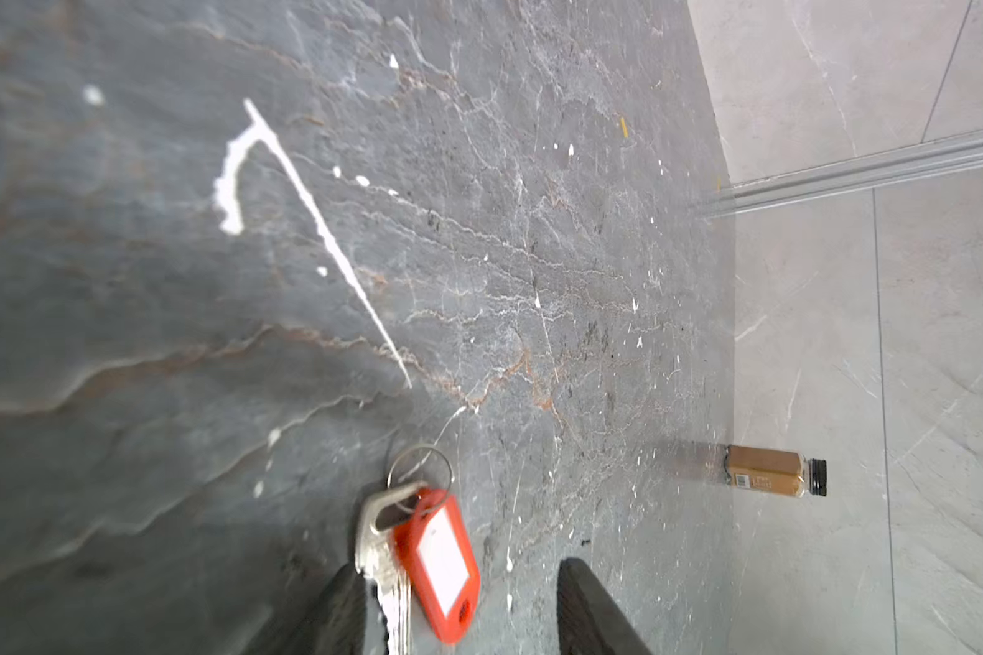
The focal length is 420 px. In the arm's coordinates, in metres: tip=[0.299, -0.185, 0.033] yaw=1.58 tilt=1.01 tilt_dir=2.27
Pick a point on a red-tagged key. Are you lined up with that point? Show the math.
Red-tagged key: pixel (437, 562)
Going straight down, the gripper lands at: (400, 574)
Offset right in the picture ≈ 0.011 m
Offset up in the picture ≈ 0.001 m
Picture right, in the arm's axes = (cos(yaw), sin(yaw)) = (cos(1.58), sin(1.58)) = (-0.009, 1.000)
Picture up, in the arm's axes = (-sin(yaw), cos(yaw)) = (-1.000, -0.009)
Move = offset right × picture right + offset up × picture up = 0.011 × (-0.009, 1.000) + 0.001 × (-1.000, -0.009) = (-0.001, 0.011) m
Goal = tip + move = (0.299, -0.185) + (-0.001, 0.011) = (0.298, -0.174) m
Distance to move = √((-0.001)² + 0.011²) = 0.011 m
Lined up (within 0.02 m)? 0.011 < 0.02, so yes
